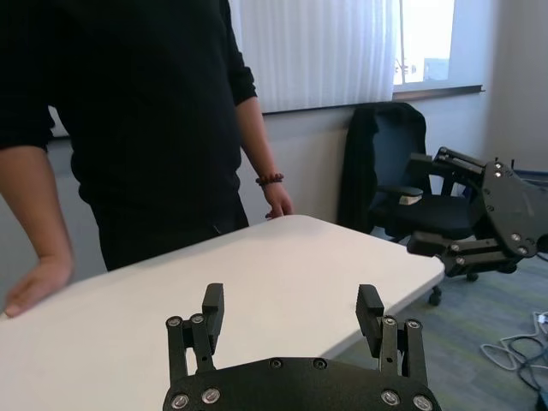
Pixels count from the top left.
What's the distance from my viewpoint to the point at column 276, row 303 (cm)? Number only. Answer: 46.2
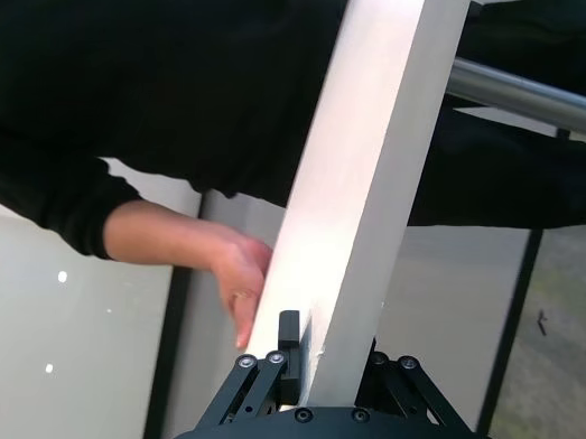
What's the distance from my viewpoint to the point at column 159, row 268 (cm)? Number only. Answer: 122.2
